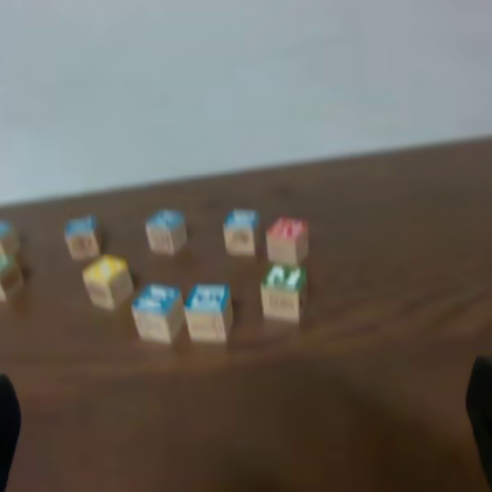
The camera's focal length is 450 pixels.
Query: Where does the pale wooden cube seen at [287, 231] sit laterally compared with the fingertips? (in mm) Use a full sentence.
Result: In the left-right direction, the pale wooden cube seen at [287, 231] is displaced from the claw by 50 millimetres right.
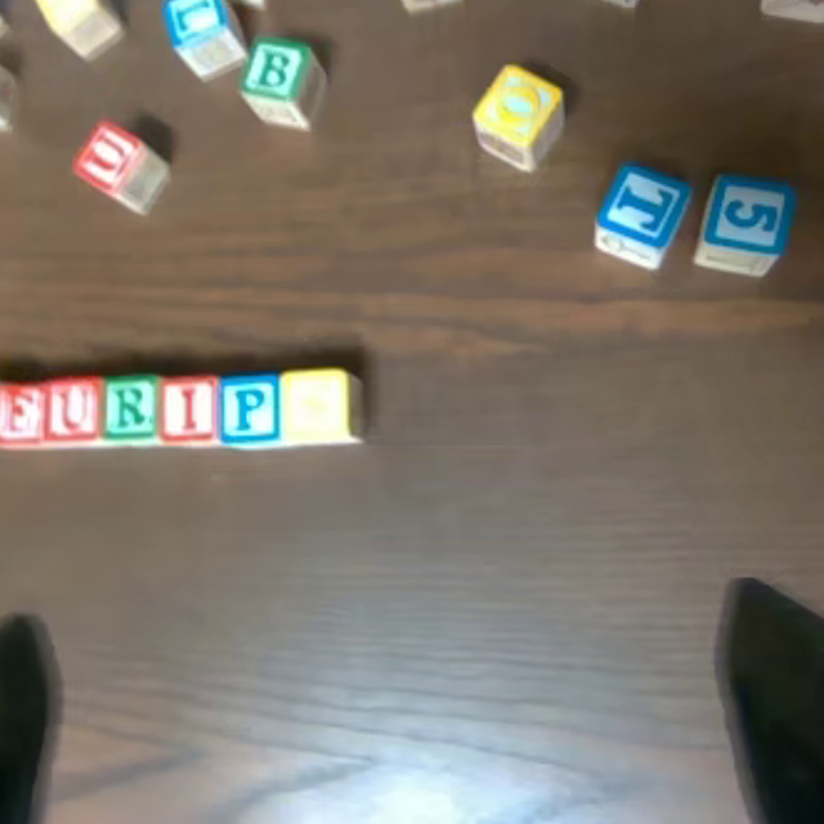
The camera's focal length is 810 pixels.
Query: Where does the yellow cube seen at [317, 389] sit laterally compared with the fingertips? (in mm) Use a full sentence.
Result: In the left-right direction, the yellow cube seen at [317, 389] is displaced from the claw by 22 millimetres left.
